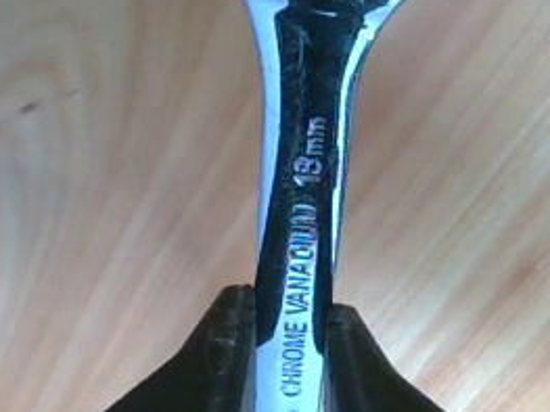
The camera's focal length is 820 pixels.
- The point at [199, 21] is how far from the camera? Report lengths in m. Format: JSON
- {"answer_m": 0.164}
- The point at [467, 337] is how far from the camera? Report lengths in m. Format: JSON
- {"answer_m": 0.210}
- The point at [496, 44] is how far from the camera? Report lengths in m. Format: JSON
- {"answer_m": 0.174}
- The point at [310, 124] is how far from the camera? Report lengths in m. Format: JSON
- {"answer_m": 0.123}
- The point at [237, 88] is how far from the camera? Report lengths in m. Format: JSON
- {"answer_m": 0.172}
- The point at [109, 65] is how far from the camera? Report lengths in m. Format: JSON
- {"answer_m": 0.166}
